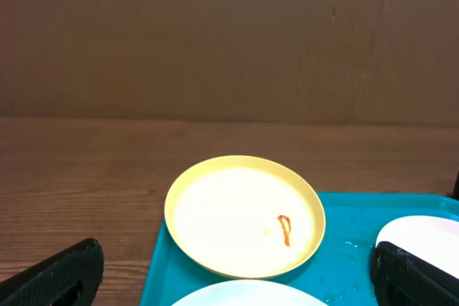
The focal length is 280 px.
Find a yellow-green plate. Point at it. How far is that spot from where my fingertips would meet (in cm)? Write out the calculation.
Where the fingertips would meet: pixel (234, 253), depth ≈ 9.5 cm
Yellow-green plate: pixel (245, 217), depth ≈ 34.1 cm
Ahead = object depth - fingertip depth = 34.1 - 9.5 = 24.6 cm
Right of the fingertips ≈ 1.0 cm
Down from the fingertips ≈ 4.2 cm
Total distance = √(ahead² + right² + down²) = √(24.6² + 1.0² + 4.2²) = 25.0 cm
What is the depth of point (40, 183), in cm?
39.0
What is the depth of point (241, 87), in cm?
58.2
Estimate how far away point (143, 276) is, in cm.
27.4
